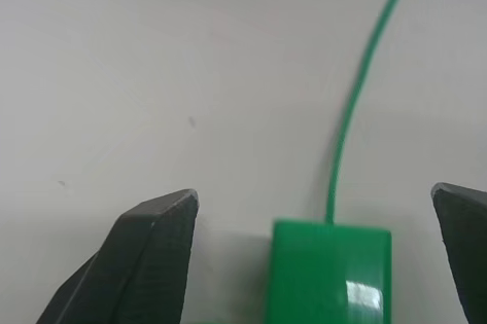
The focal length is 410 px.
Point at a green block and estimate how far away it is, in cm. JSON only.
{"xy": [331, 270], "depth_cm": 8.8}
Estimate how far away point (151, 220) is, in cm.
7.4
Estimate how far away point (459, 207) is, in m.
0.088
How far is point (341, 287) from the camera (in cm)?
8.7
